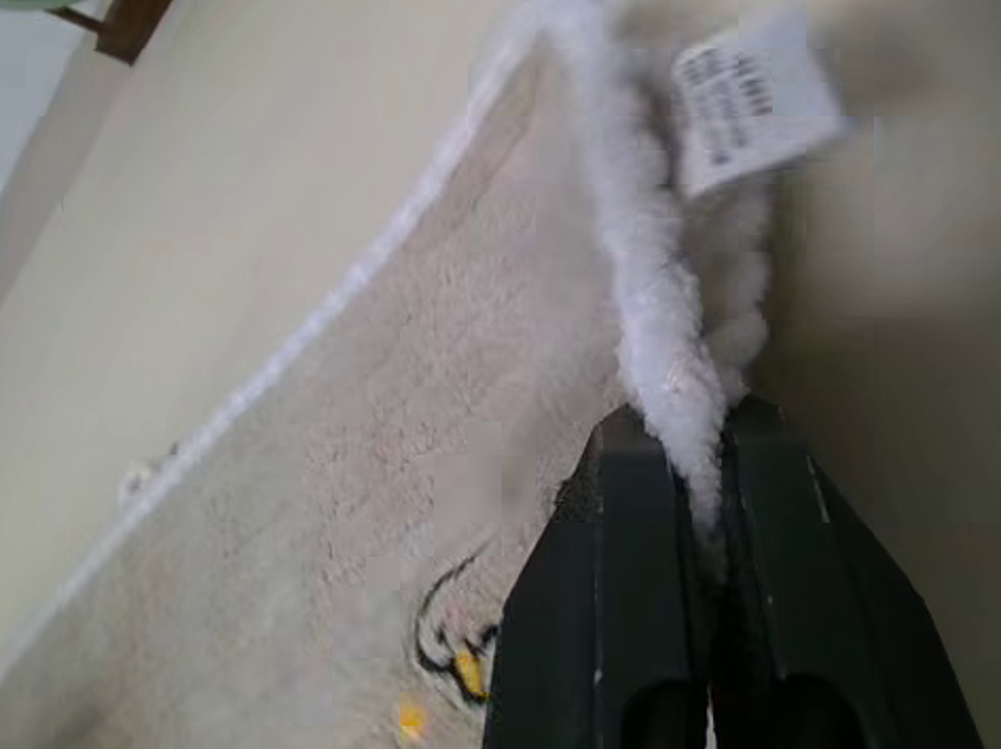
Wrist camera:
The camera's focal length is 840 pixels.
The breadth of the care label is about 18 millimeters.
